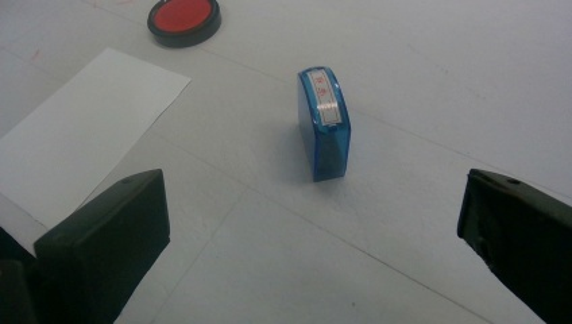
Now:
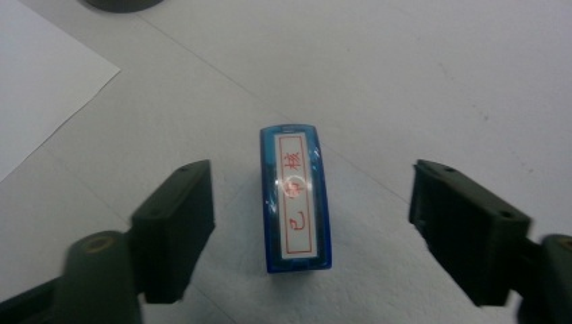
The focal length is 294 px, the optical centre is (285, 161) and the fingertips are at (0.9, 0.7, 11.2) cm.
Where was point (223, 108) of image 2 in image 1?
[264, 91]
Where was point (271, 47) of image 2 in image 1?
[290, 52]
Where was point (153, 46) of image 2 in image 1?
[210, 63]
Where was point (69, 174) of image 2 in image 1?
[169, 143]
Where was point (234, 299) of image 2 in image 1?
[292, 200]
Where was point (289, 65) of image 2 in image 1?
[303, 60]
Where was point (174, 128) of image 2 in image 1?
[233, 107]
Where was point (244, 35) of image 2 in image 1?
[270, 48]
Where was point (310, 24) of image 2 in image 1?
[314, 35]
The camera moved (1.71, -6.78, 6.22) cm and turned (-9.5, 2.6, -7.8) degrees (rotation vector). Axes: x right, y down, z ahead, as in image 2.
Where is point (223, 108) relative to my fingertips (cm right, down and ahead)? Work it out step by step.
In image 1: (264, 91)
Lens distortion: small
With the camera's turn undone = (264, 91) rotated by (9.5, -2.6, 7.8) degrees = (263, 33)
Shift in y = 33 − 108 = -75 px
Pixels from centre = 33 − 161 = -128 px
Depth = (focal length × move down − pixels from centre × move ahead) / shift = (294 × (-6.78) − (-128) × 6.22) / (-75) = (-1993.32 − (-796.16)) / (-75) = -1197.16 / (-75) = 16.0 cm
Right of the camera = (x − centre x) × depth / focal length = (223 − 285) × 16.0 / 294 = -3.4 cm
Down from the camera = (y − centre y) × depth / focal length = (108 − 161) × 16.0 / 294 = -2.9 cm
From the fingertips = (right, down, depth) − fingertips = (-3.4, -2.9, 16.0) − (0.9, 0.7, 11.2) = (-4.3, -3.6, 4.8) cm
Between the fingers? no
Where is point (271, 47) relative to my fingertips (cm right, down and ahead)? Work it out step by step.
In image 1: (290, 52)
Lens distortion: small
With the camera's turn undone = (290, 52) rotated by (9.5, -2.6, 7.8) degrees = (296, -6)
Shift in y = -6 − 47 = -53 px
Pixels from centre = -6 − 161 = -167 px
Depth = (focal length × move down − pixels from centre × move ahead) / shift = (294 × (-6.78) − (-167) × 6.22) / (-53) = (-1993.32 − (-1038.74)) / (-53) = -954.58 / (-53) = 18.0 cm
Right of the camera = (x − centre x) × depth / focal length = (271 − 285) × 18.0 / 294 = -0.9 cm
Down from the camera = (y − centre y) × depth / focal length = (47 − 161) × 18.0 / 294 = -7.0 cm
From the fingertips = (right, down, depth) − fingertips = (-0.9, -7.0, 18.0) − (0.9, 0.7, 11.2) = (-1.8, -7.7, 6.8) cm
Between the fingers? no
